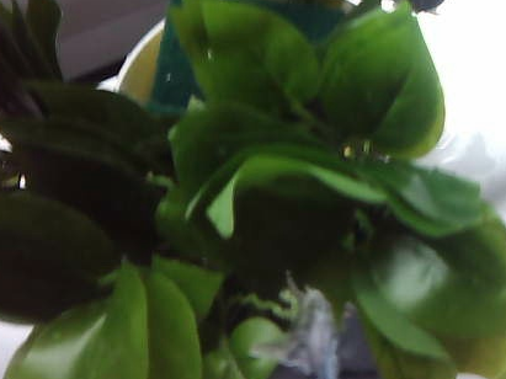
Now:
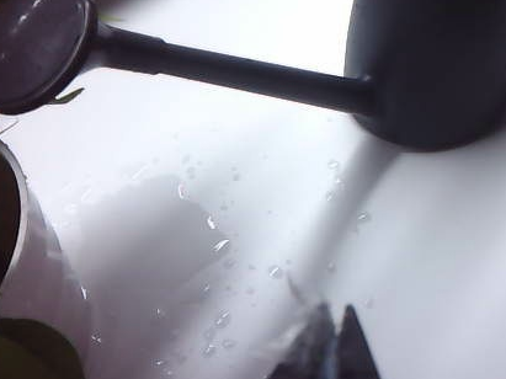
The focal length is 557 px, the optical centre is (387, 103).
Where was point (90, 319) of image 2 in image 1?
hidden
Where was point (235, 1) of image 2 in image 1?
out of view
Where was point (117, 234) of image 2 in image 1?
hidden
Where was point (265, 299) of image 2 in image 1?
out of view
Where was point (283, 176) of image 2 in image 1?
out of view
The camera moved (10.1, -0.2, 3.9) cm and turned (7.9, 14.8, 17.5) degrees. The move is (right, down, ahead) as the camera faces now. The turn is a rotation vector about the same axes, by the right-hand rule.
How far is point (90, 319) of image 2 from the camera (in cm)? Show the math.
Same point in image 1: hidden, so can't triangulate
Estimated depth ≈ 35.2 cm
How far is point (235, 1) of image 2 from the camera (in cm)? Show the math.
Same point in image 1: out of view, so can't triangulate
Estimated depth ≈ 54.1 cm
